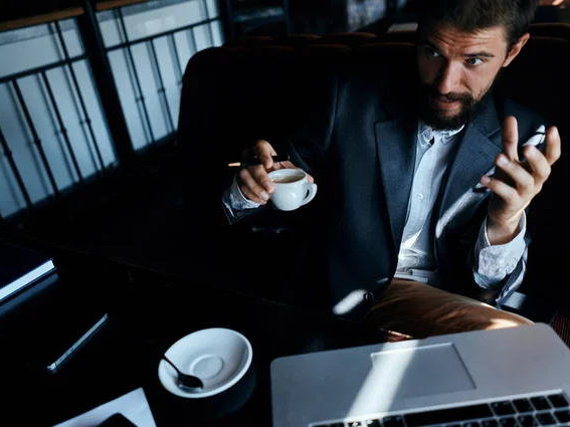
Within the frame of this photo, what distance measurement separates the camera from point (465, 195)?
4.09 feet

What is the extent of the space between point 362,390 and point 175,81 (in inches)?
145

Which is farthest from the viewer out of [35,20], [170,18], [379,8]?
[379,8]

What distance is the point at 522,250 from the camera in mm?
1158

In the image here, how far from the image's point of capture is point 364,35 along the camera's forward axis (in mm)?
1880

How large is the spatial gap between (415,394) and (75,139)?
3068 mm

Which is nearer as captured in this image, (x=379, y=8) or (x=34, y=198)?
(x=34, y=198)

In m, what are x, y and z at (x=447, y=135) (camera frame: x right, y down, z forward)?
(0.47, -0.22, 1.28)

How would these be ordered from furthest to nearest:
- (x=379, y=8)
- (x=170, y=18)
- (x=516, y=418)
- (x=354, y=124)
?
(x=379, y=8)
(x=170, y=18)
(x=354, y=124)
(x=516, y=418)

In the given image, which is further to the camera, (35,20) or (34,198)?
(34,198)

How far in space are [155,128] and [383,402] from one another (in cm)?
349

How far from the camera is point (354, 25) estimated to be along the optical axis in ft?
19.8

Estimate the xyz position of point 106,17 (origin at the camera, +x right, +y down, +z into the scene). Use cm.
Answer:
(-127, -140, 322)

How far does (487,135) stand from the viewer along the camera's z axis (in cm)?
123

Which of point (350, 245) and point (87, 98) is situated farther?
point (87, 98)

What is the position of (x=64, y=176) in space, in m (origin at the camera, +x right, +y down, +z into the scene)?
(-1.53, -0.26, 3.16)

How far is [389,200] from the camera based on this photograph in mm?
1250

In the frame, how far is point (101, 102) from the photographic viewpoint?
3.27 m

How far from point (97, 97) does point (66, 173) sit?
0.58 metres

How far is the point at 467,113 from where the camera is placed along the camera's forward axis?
1.20 m

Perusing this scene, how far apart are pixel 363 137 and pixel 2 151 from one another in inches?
96.6

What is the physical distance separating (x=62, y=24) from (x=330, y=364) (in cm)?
309

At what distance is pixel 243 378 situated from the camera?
0.78 metres
